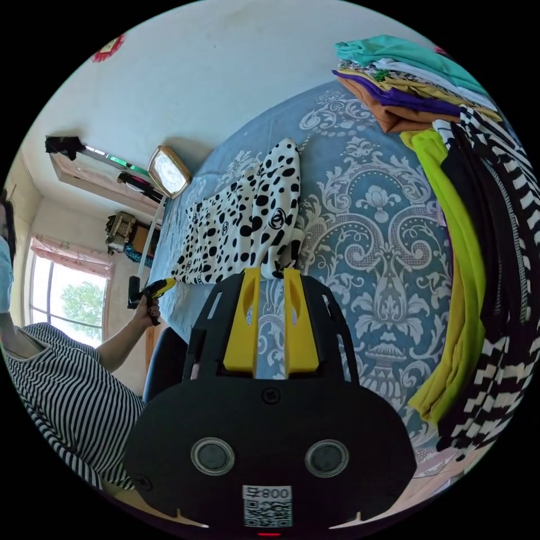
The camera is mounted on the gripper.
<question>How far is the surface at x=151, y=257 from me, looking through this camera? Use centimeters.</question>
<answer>about 294 cm</answer>
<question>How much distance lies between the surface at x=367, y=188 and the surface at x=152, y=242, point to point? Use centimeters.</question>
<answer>about 381 cm</answer>
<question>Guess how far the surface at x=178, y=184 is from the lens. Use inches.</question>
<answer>about 50 in</answer>
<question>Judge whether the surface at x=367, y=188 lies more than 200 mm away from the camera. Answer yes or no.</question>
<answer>yes</answer>
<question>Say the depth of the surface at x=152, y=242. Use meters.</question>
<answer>about 2.81 m</answer>
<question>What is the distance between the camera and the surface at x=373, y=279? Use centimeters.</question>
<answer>about 23 cm</answer>
